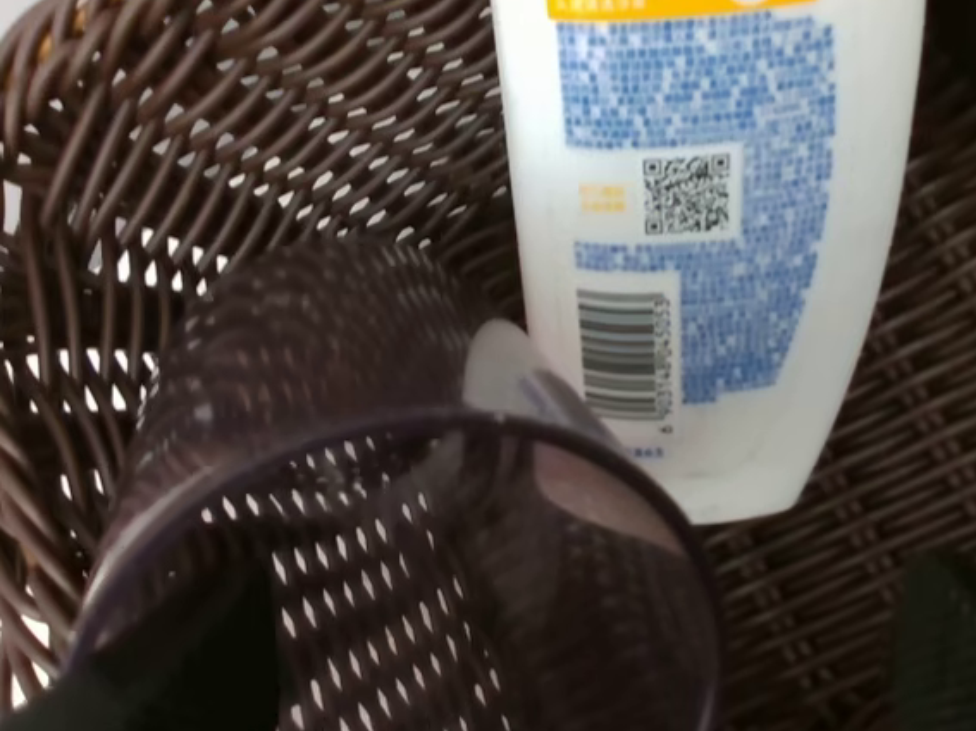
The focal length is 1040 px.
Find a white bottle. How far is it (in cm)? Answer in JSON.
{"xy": [710, 71], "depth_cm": 14.3}
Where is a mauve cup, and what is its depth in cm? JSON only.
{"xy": [484, 578], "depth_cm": 21.6}
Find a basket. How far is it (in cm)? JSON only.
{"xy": [243, 86], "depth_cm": 19.0}
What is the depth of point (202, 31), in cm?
17.9
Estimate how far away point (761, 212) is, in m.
0.15
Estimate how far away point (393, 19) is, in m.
0.19
